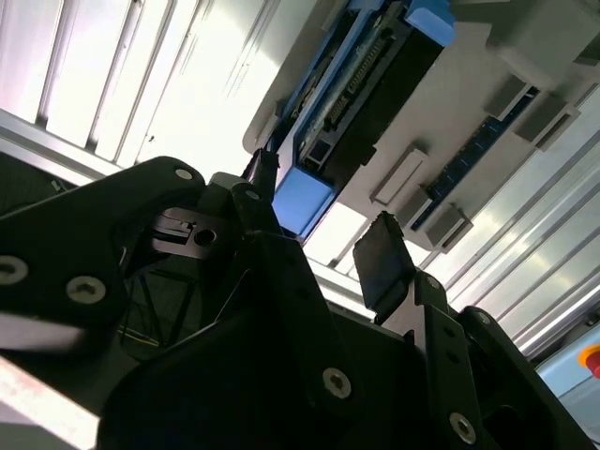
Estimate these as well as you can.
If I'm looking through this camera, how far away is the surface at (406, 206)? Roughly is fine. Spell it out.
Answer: thirty-two centimetres
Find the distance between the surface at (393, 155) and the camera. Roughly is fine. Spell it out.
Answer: thirty centimetres
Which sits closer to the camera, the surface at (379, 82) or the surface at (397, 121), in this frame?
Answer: the surface at (379, 82)
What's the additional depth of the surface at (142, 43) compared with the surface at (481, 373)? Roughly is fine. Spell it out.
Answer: sixteen centimetres
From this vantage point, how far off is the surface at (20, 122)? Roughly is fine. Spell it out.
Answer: twenty-nine centimetres
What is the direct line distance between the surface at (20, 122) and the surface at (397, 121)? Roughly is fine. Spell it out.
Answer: thirty centimetres
